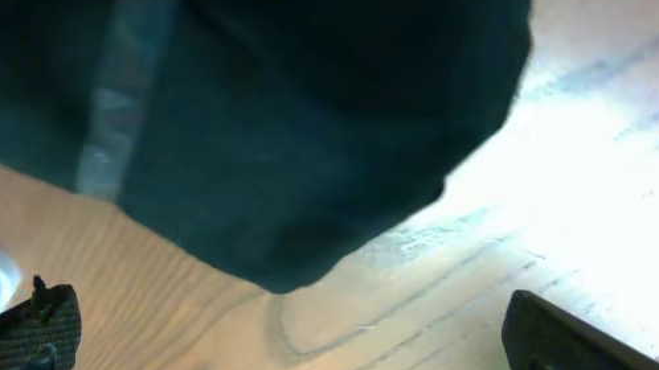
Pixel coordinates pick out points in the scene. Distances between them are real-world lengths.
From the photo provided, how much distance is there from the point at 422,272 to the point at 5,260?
0.204 meters

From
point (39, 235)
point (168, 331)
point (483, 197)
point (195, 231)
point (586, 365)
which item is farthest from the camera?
point (168, 331)

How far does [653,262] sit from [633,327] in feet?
0.131

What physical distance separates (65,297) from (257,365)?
17.6cm

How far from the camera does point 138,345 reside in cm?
23.9

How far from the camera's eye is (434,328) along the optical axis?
0.712ft

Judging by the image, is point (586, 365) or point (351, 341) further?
point (351, 341)

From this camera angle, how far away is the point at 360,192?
0.120 meters

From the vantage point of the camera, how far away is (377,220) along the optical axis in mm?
125

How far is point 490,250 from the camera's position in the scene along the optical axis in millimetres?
188

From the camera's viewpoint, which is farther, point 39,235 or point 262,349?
point 262,349

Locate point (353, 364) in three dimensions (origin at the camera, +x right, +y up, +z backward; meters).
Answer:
(0.012, -0.096, -0.236)

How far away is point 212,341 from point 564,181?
0.186 m

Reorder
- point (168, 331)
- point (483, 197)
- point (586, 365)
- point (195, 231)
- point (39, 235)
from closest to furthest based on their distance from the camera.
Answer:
point (586, 365)
point (195, 231)
point (483, 197)
point (39, 235)
point (168, 331)

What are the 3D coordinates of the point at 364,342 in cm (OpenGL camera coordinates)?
(1.7, -8.1, -22.6)

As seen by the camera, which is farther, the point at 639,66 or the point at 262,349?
the point at 262,349

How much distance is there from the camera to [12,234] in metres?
0.195

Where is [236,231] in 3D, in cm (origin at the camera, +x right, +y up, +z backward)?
(-3.0, -1.5, -13.6)

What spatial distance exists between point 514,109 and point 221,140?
3.96 inches

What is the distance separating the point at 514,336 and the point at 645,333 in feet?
0.514

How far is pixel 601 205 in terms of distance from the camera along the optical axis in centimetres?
17.3

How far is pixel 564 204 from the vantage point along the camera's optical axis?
0.568ft

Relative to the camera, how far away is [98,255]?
0.201 metres
